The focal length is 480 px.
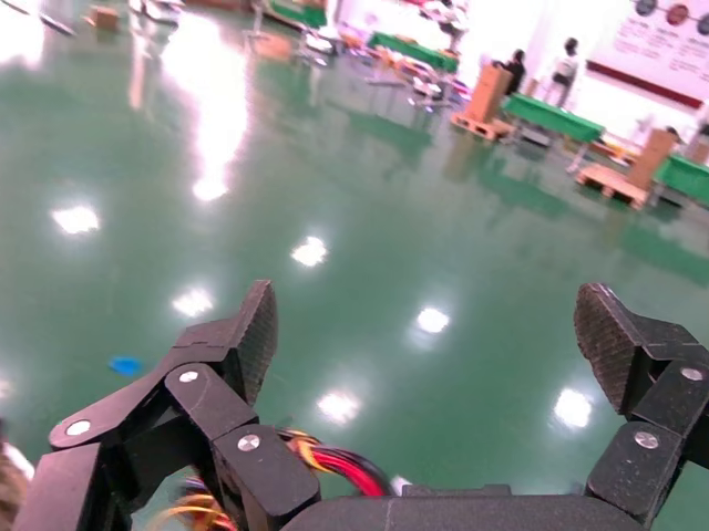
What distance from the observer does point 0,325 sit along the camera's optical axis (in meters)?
1.69

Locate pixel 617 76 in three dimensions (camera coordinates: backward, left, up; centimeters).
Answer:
(-747.1, -425.9, 306.2)

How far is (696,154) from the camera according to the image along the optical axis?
614.4 cm

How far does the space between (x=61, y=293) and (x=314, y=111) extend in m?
3.65

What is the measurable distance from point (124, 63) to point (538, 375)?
4.35 metres

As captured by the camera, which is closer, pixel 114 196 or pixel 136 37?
pixel 114 196

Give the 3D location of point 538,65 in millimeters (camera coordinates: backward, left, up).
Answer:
(-7887, -3106, 3365)

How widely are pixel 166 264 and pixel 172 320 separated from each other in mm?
376

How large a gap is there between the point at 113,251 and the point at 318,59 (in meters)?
6.35

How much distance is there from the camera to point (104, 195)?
8.352 ft

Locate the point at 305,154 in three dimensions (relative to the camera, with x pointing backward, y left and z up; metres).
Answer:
(-3.921, 0.384, 0.891)

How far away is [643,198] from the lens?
19.099 ft

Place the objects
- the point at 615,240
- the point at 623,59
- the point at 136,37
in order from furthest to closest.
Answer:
1. the point at 623,59
2. the point at 136,37
3. the point at 615,240

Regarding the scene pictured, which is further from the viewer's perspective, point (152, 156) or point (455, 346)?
point (152, 156)

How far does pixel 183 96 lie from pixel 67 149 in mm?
1583

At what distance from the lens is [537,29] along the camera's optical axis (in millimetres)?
7650

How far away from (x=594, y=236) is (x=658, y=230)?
1.53 metres

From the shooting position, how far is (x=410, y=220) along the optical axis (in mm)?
3437

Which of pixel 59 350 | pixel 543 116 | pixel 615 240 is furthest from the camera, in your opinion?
pixel 543 116

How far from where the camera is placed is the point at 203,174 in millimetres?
3073

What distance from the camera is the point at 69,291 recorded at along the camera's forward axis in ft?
6.24

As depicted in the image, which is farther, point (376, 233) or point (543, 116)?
point (543, 116)

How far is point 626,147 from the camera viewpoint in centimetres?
735.2
